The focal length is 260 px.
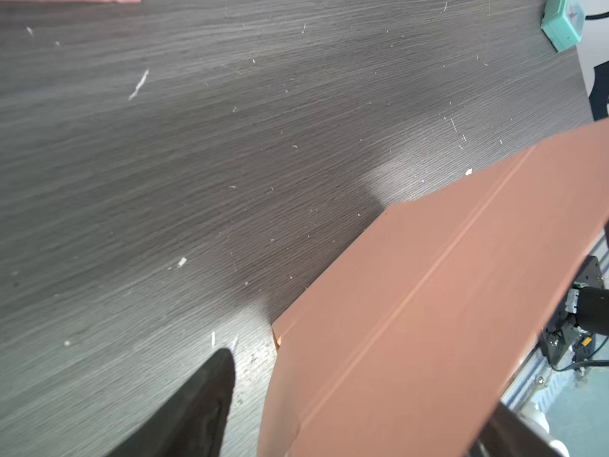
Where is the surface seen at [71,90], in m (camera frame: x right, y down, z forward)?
(-0.144, -0.081, 0.172)

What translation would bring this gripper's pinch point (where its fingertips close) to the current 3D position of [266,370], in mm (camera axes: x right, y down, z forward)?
(-38, 58, 116)

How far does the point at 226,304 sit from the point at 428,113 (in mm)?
276

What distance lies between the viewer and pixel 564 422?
0.35 metres

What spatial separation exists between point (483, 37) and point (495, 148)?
0.14 meters

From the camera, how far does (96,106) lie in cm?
17.6

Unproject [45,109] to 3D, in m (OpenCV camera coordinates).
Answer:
(-0.155, -0.067, 0.168)

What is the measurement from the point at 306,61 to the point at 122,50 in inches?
5.30

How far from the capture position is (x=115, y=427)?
0.18 meters

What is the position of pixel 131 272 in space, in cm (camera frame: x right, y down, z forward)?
(-11.3, 2.7, 18.2)

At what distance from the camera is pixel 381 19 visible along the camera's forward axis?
0.831 ft

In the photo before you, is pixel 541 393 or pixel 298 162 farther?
pixel 541 393

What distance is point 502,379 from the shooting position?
0.06 m

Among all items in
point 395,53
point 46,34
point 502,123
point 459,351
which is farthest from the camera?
point 502,123

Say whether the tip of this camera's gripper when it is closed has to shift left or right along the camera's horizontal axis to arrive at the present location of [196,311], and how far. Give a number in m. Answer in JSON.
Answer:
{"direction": "left", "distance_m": 0.085}

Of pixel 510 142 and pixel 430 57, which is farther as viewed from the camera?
pixel 510 142

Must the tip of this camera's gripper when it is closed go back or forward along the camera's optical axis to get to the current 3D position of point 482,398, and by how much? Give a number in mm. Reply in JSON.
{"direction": "back", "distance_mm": 40}

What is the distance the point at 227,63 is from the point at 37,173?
5.43 inches

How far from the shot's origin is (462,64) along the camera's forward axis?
0.30 m

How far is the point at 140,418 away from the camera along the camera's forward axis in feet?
0.60

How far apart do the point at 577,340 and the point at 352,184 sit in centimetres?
45.2

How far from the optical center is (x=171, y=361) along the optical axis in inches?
7.48

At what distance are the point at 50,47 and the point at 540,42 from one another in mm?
593

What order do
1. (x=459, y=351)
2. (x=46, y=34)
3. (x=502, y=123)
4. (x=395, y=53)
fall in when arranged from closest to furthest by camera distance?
(x=459, y=351)
(x=46, y=34)
(x=395, y=53)
(x=502, y=123)

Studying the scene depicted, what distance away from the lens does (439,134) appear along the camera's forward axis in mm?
280

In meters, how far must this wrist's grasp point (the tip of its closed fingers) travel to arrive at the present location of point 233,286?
0.12
